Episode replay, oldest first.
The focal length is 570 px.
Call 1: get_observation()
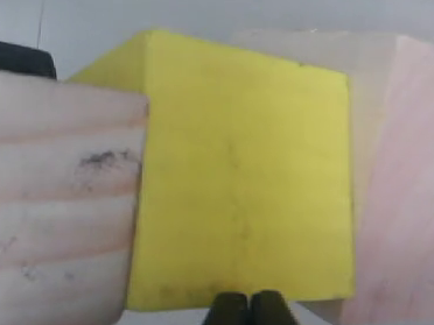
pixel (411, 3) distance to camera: 10 in.
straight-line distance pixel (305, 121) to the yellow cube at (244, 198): 1 in.
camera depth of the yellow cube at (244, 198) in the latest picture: 5 in.
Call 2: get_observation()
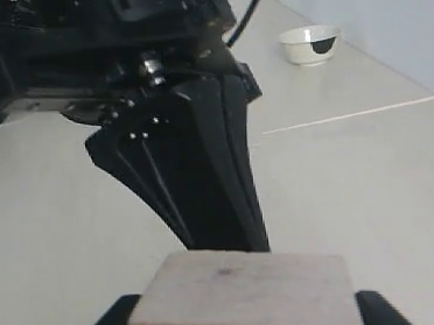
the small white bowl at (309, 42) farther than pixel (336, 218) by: 19 in.
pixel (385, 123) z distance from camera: 31 in.
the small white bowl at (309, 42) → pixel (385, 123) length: 13 in.
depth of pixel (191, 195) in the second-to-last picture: 5 in.
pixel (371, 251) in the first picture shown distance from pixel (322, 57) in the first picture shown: 2 in.
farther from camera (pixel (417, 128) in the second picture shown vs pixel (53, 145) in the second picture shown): Pixel (53, 145) in the second picture shown.
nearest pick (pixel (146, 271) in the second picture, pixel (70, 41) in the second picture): Pixel (70, 41) in the second picture.
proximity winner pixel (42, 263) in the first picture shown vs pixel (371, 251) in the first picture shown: Pixel (42, 263) in the first picture shown.
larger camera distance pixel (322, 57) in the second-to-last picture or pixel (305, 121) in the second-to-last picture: Pixel (322, 57) in the second-to-last picture.
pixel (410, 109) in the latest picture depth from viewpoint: 32 in.
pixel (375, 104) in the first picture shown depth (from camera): 6 in.
